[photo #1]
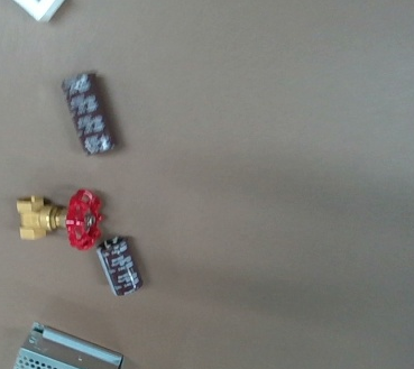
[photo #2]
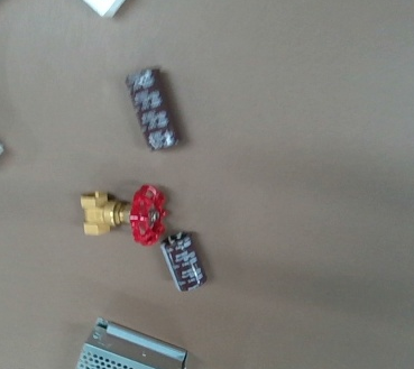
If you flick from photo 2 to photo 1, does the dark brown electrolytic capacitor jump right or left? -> left
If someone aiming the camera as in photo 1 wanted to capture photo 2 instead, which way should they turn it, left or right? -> left
